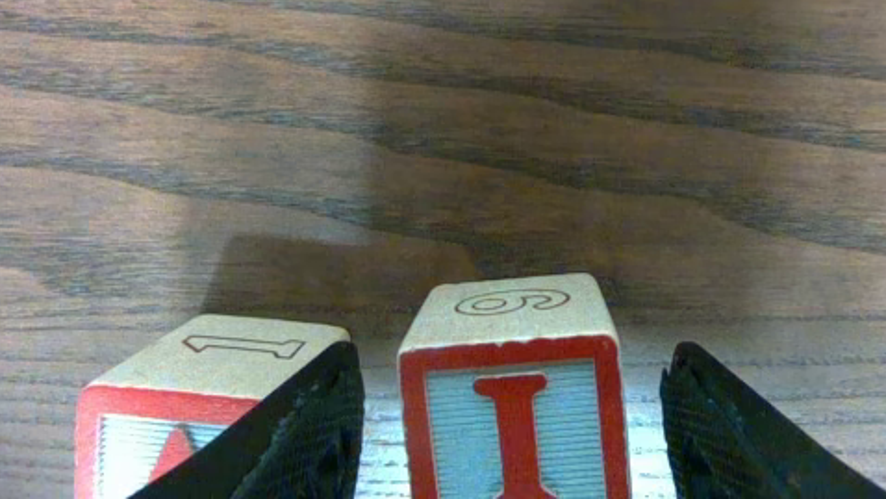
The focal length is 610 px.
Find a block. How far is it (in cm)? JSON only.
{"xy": [510, 347], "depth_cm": 7.9}
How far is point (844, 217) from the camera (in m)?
0.106
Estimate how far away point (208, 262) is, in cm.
10.9
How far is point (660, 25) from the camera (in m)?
0.104
